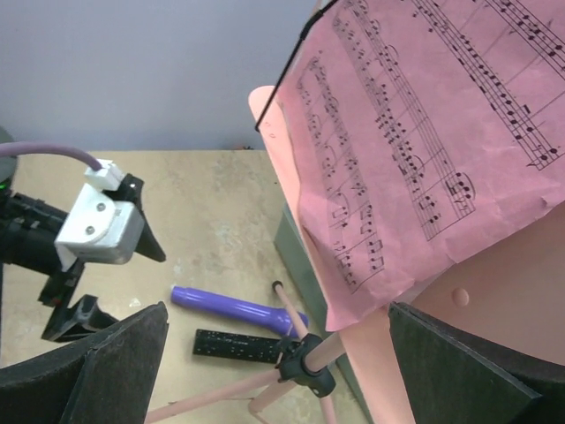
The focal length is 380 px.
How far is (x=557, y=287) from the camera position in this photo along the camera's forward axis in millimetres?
136

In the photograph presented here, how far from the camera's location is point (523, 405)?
2.56 inches

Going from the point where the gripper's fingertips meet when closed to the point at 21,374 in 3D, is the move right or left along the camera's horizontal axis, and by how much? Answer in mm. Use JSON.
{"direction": "left", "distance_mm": 48}

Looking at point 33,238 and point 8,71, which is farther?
point 8,71

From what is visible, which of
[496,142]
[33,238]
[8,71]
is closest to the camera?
[496,142]

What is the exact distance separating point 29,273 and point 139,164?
0.957 ft

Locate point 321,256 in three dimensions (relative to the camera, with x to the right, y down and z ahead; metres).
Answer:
(0.022, 0.025, 0.216)

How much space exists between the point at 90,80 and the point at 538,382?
0.78 meters

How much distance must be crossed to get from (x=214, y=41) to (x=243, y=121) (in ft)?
0.68

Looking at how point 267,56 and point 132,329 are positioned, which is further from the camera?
point 267,56

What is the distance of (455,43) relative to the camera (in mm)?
167

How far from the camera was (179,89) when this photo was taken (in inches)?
29.80

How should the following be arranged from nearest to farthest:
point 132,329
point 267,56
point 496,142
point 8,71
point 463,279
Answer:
1. point 132,329
2. point 496,142
3. point 463,279
4. point 8,71
5. point 267,56

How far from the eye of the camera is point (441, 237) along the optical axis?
0.15 metres

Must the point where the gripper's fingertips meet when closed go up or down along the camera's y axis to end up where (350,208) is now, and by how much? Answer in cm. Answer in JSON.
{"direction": "up", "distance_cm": 4.0}

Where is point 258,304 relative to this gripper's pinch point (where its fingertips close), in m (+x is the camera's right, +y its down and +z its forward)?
(-0.042, 0.128, 0.543)

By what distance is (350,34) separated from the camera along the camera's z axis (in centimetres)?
24.1

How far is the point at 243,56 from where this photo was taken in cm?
74.3

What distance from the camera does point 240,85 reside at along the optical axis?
0.80 meters

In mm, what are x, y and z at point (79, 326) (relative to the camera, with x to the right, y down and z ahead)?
(-162, 91, 303)

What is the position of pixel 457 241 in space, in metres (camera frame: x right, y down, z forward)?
(0.067, 0.011, 0.145)

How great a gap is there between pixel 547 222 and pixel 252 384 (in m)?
0.34

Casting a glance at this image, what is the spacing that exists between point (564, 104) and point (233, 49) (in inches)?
27.09

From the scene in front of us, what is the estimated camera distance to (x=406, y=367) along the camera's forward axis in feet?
0.41

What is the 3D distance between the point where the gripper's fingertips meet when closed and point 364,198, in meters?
0.08

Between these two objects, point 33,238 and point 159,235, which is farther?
point 159,235

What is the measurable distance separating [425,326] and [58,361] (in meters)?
0.09
